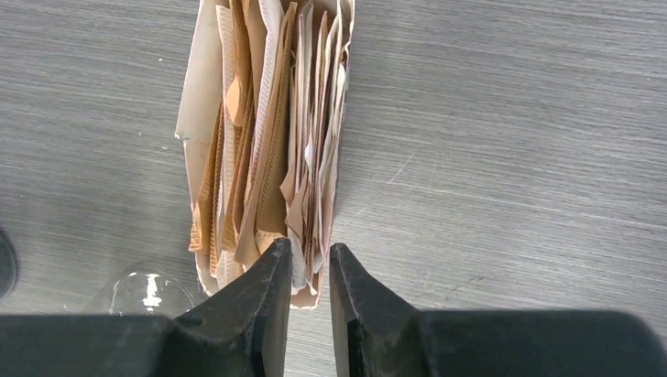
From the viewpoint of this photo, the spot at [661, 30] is 10.2 inches away.
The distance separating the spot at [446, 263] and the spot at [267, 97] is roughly 8.2 inches.
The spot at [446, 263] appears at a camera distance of 11.8 inches.
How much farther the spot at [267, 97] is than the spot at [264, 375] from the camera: 3.1 inches.
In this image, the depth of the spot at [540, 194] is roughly 11.2 inches.
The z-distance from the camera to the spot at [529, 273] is 11.7 inches.
